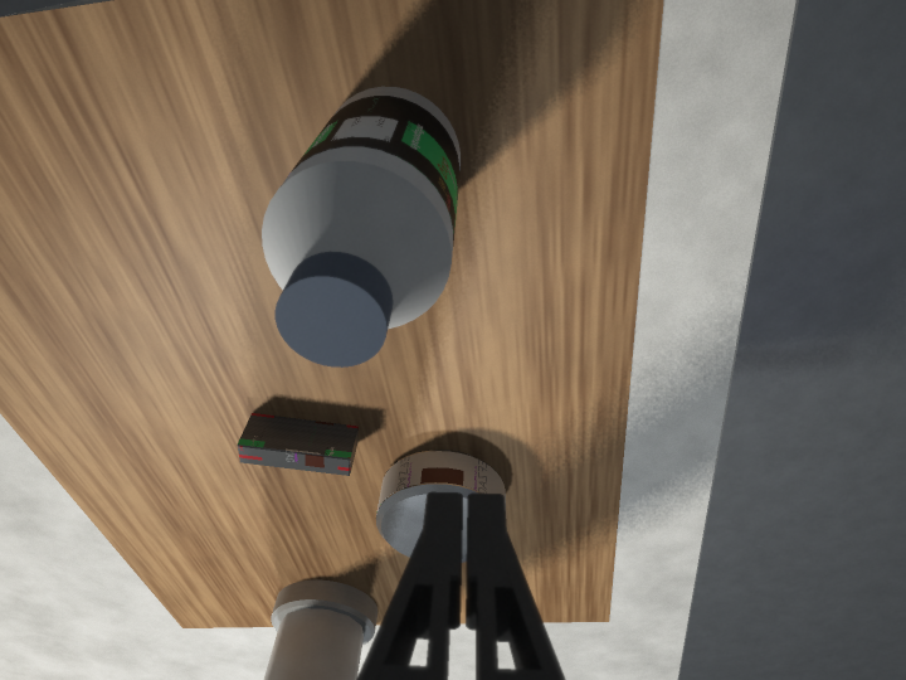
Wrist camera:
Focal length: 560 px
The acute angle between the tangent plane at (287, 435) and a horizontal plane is 90 deg.
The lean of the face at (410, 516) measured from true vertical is 90 deg.
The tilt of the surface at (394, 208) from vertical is 35 deg.
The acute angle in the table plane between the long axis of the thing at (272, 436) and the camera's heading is 86 deg.
